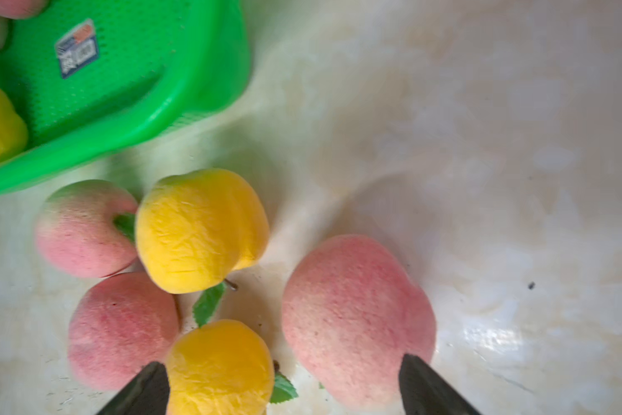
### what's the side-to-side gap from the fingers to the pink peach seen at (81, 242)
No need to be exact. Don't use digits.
Left fourteen centimetres

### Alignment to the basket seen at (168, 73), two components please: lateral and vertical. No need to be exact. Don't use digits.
Left five centimetres and up eight centimetres

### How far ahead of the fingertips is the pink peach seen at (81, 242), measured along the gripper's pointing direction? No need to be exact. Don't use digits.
Eleven centimetres

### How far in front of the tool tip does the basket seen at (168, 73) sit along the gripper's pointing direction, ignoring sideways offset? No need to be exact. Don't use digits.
Seven centimetres

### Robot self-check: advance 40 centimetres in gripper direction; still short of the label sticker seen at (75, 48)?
No

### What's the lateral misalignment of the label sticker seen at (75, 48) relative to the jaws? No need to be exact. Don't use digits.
Left twenty centimetres

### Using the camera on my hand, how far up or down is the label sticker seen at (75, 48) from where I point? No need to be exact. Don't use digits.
Up ten centimetres

